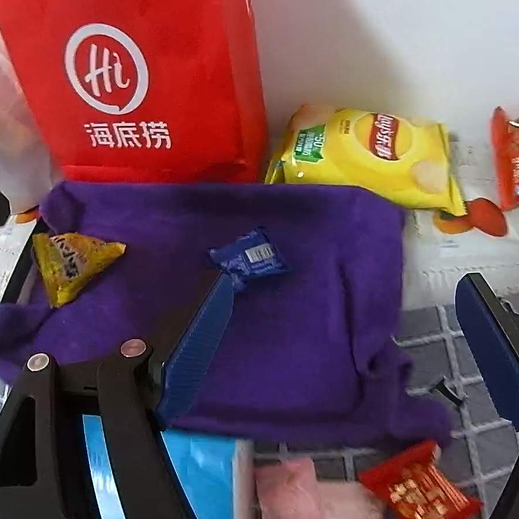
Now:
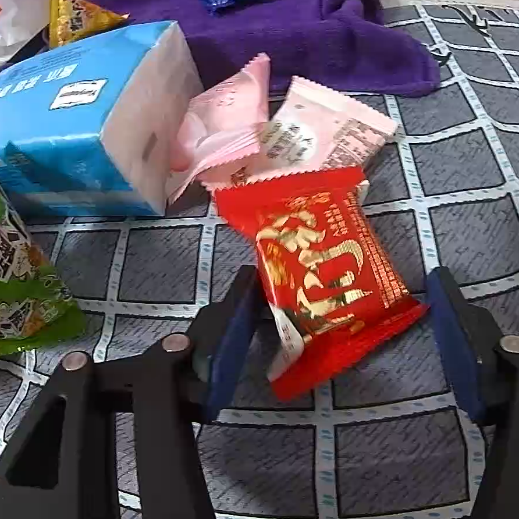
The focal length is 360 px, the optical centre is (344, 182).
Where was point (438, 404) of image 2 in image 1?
out of view
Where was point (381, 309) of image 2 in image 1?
out of view
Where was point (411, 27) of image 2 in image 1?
[432, 347]
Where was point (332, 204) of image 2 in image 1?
out of view
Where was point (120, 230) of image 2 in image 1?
out of view
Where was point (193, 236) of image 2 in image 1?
out of view
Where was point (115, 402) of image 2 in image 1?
on the gripper
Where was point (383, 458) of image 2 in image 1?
out of view
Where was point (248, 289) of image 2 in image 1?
on the gripper
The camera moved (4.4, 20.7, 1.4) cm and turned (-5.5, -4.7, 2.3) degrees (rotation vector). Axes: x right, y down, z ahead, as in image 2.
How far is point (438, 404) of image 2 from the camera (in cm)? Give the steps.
Match in image 1: out of view, so can't triangulate
Depth ≈ 9.2 cm
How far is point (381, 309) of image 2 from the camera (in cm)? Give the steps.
Match in image 1: out of view, so can't triangulate
Depth ≈ 10.1 cm
